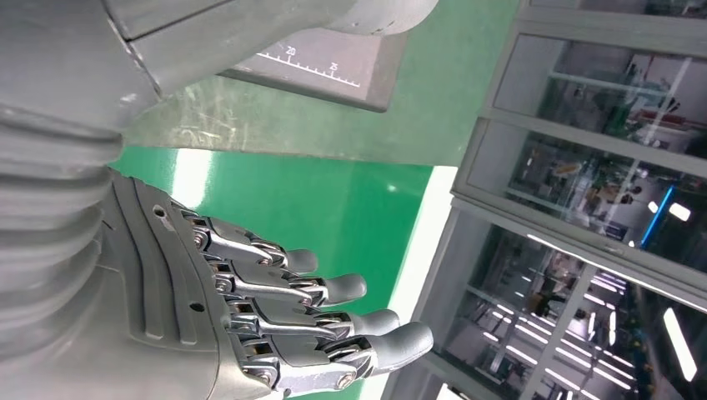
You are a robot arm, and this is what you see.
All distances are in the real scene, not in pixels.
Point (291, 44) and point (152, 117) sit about 10 centimetres from each other.
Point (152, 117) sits 23 centimetres from the camera.
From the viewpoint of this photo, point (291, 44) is 25 centimetres away.
